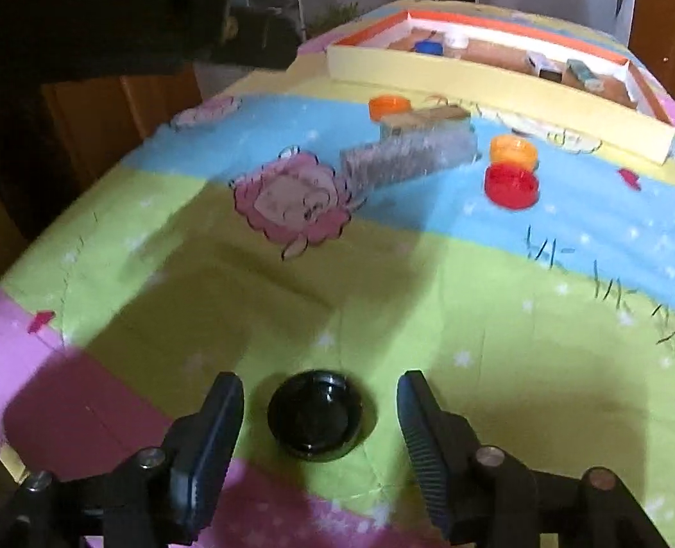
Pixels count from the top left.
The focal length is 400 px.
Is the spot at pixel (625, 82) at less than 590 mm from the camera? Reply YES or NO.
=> YES.
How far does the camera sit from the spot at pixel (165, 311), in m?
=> ~0.164 m.
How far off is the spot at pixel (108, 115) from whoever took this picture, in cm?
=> ~26.0 cm.
